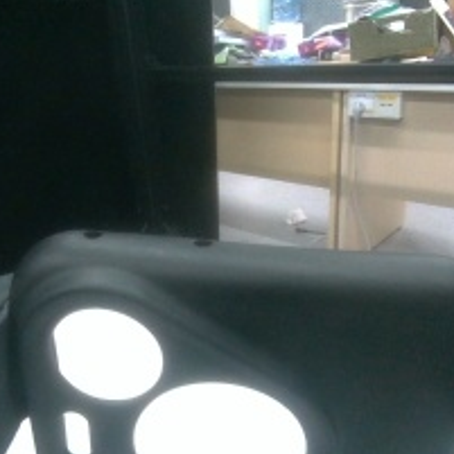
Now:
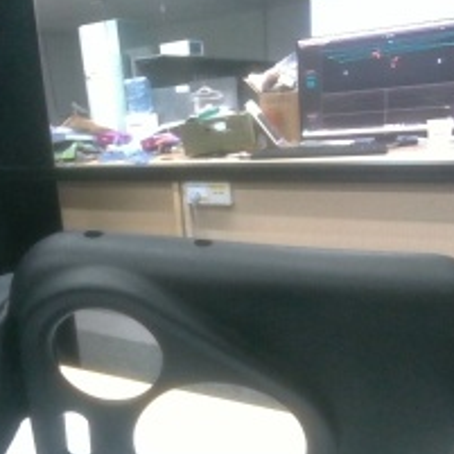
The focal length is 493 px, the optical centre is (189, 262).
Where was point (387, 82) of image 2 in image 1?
out of view
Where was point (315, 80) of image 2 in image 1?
out of view
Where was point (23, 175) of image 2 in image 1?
[181, 75]
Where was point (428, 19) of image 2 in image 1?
out of view
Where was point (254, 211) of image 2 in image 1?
[426, 126]
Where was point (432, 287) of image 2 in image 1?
on the gripper
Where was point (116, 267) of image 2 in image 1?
moved
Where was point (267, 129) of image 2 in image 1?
out of view
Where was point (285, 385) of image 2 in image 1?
moved
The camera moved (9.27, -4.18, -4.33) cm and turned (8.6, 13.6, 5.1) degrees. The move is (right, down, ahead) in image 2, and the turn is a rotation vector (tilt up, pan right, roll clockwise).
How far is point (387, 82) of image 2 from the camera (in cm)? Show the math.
In image 1: out of view, so can't triangulate
Depth ≈ 167.2 cm
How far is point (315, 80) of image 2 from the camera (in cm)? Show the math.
In image 1: out of view, so can't triangulate
Depth ≈ 176.4 cm
